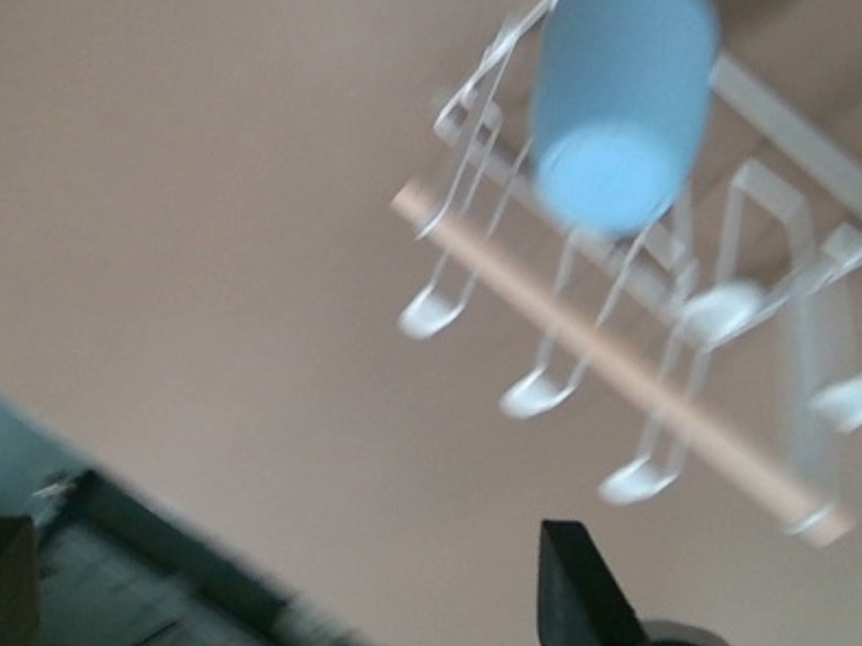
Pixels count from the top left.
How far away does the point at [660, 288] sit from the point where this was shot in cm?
53.9 centimeters
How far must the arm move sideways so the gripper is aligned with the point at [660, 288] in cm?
Right by 21.2 centimeters
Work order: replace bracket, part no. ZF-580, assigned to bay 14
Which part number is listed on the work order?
ZF-580
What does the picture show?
It shows a blurry, tilted view of a white wire rack with a wooden rod and a light blue cup-like object, against a plain brownish surface.
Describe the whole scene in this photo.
A white wire rack with rounded hook ends and a light wooden rod stands over a plain brownish surface, with a light blue cup-like object on it. Dark gripper parts show along the bottom edge, and a dark, blurry area lies in the lower left corner. The view is tilted and somewhat blurred.
